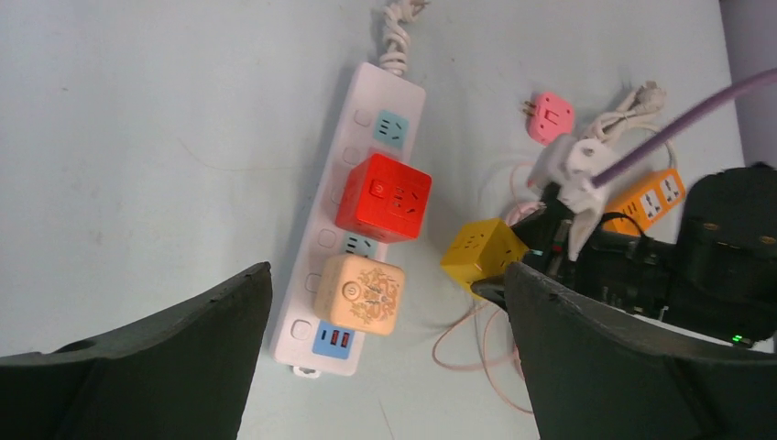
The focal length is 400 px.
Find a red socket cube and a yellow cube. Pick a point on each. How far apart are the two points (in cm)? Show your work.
Red socket cube: at (387, 192), depth ≈ 32.4 cm
Yellow cube: at (486, 247), depth ≈ 36.3 cm
Offset in the image plane ≈ 10.3 cm
Depth offset = 36.3 - 32.4 = 3.9 cm
Distance = sqrt(offset in the image plane^2 + depth offset^2) = sqrt(10.3^2 + 3.9^2) = 11.0 cm
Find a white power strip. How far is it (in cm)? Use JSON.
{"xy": [314, 346], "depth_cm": 34.5}
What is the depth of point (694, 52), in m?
0.664
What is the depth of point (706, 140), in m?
0.646
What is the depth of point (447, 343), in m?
0.427
